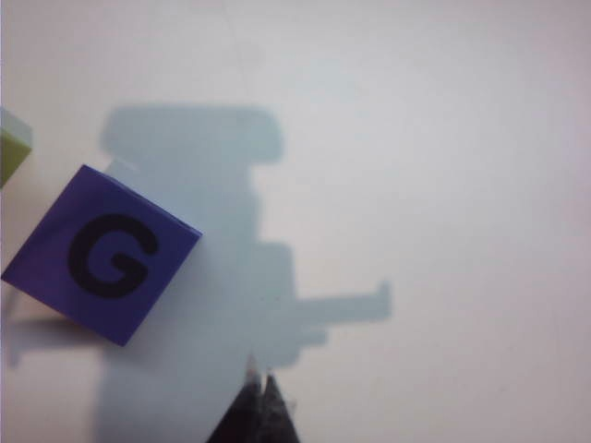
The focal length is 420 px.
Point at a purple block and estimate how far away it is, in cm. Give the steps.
Pixel: (105, 251)
Opposite edges: (65, 314), (138, 195)
Apparent size = sqrt((138 - 65)**2 + (314 - 195)**2) = 140 px
Actual size ~ 5.1 cm
Distance = focal length * actual size / apparent size = 420 * 5.1 / 140 = 15.3 cm
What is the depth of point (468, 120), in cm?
24.9
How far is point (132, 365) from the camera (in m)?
0.21
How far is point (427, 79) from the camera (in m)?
0.24
